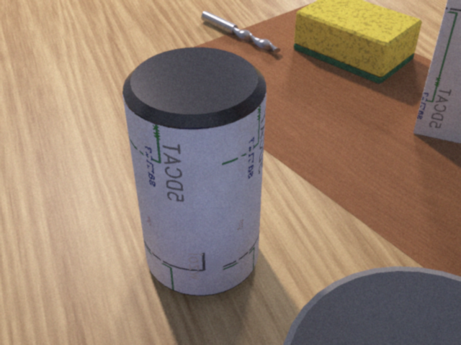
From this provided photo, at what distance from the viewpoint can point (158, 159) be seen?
10.06 inches

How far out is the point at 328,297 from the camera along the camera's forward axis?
0.28 metres

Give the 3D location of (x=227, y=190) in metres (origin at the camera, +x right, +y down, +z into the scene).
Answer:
(-0.001, 0.008, 0.268)

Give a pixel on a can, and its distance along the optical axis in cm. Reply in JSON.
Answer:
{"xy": [197, 165], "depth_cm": 25.3}

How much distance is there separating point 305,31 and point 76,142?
0.22m

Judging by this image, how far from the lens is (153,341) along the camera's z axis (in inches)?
11.70

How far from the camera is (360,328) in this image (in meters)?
0.29

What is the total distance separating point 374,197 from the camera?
0.38 meters

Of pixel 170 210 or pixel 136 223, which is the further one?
pixel 136 223

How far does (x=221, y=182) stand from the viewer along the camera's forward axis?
0.862ft

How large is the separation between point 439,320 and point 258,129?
0.437 ft

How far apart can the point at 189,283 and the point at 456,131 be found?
234mm

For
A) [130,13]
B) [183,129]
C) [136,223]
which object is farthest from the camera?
[130,13]

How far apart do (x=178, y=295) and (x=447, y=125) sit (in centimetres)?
23.4

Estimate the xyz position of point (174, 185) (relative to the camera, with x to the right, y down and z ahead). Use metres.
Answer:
(-0.025, 0.006, 0.262)

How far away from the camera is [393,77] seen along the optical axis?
494 millimetres

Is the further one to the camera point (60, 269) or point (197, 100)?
point (60, 269)

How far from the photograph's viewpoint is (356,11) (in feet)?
1.66
